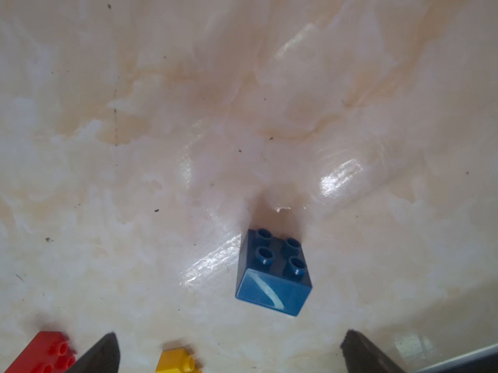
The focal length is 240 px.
Suppose a depth-based mist overlay is applied to the picture. Which of the red lego at [45, 358] or the small blue plastic brick at [275, 285] would be hidden less by the mist? Format: JSON -> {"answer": "the small blue plastic brick"}
Would a gripper moving from the small blue plastic brick at [275, 285] to the red lego at [45, 358] need to go rightward in the frame? Format: JSON -> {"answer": "no"}
Suppose the red lego at [45, 358] and a cup placed at the exact middle of the image trade positions. Which way does the red lego at [45, 358] travel, right or left? Format: JSON -> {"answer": "right"}
